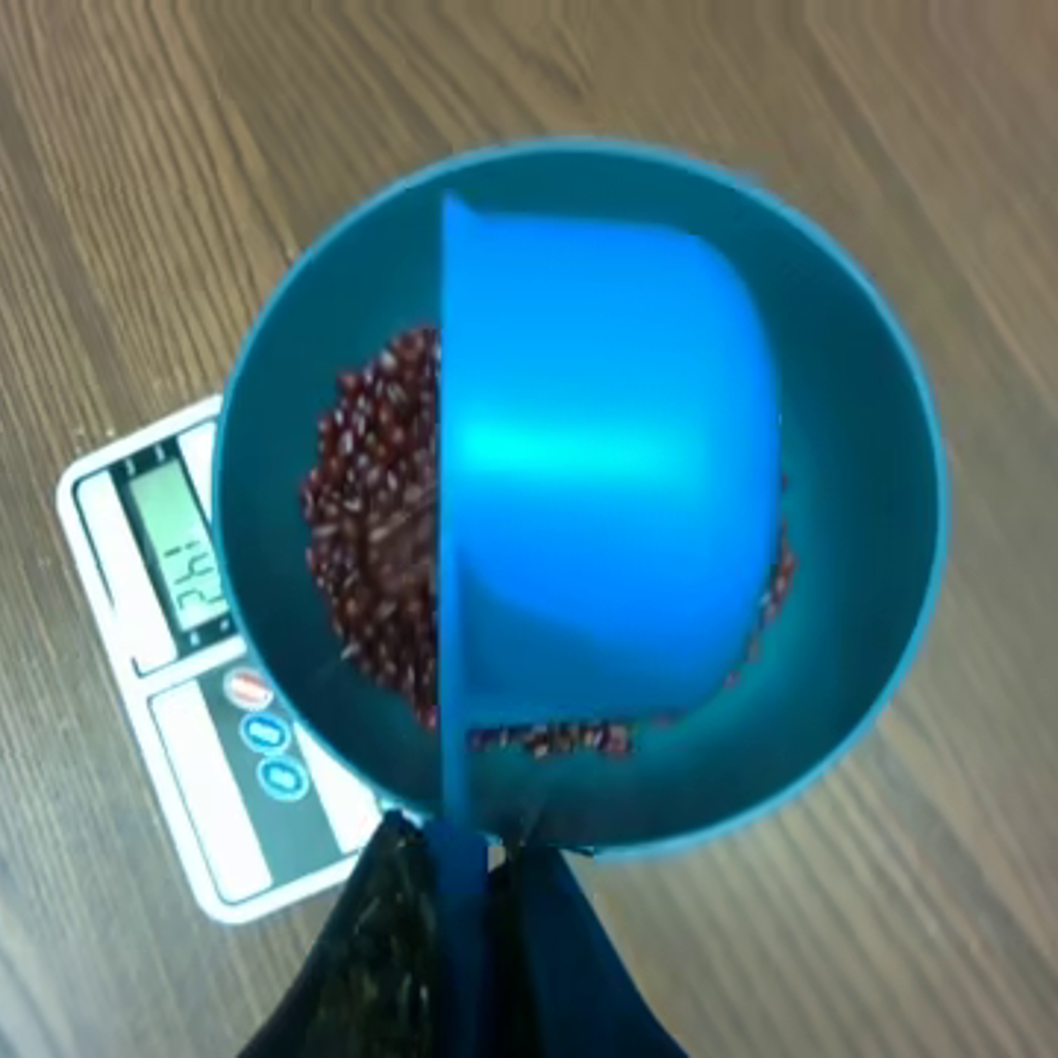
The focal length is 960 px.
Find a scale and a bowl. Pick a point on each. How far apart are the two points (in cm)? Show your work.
Scale: pixel (268, 809), depth ~ 28.4 cm
Bowl: pixel (718, 765), depth ~ 23.4 cm
Difference in the image plane ~ 12.5 cm
Depth difference = 28.4 - 23.4 = 5.0 cm
Distance = sqrt(difference in the image plane**2 + depth difference**2) = sqrt(12.5**2 + 5.0**2) = 13.5 cm
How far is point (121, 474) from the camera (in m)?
0.304
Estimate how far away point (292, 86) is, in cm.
35.0
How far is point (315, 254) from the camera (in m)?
0.224
